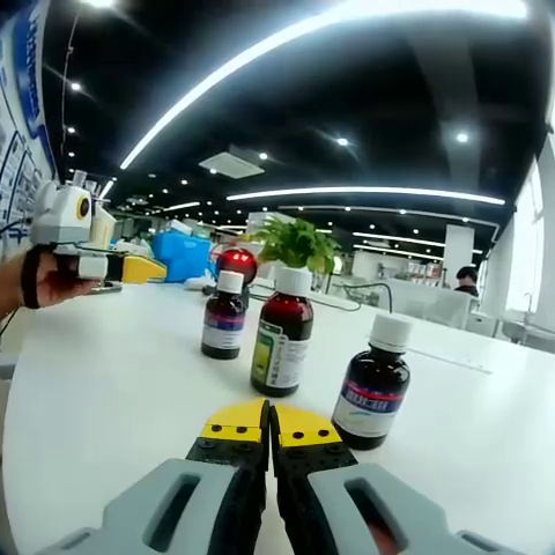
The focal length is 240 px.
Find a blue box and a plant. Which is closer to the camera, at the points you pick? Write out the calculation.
Blue box: at (183, 253), depth ≈ 72.0 cm
Plant: at (294, 243), depth ≈ 92.8 cm
Comparison: 72.0 < 92.8
Closer: blue box
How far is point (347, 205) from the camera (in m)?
4.870
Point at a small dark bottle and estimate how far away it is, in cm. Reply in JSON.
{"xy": [378, 376], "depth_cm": 14.1}
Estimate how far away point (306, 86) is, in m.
2.010
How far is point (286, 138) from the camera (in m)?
3.178
